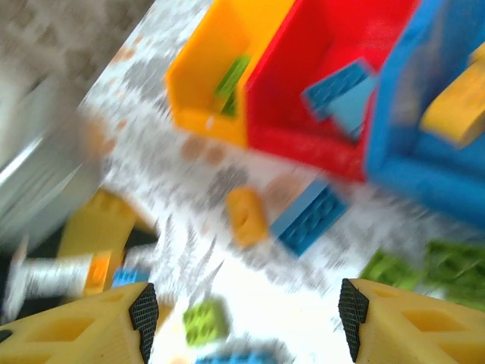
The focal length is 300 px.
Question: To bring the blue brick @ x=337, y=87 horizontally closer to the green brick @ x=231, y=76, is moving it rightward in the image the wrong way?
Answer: Yes.

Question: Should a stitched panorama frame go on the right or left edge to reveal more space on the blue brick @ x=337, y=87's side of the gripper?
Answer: Right.

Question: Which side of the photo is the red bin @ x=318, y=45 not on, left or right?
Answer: Left.

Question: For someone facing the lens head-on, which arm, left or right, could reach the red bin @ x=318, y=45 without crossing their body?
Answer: Left.

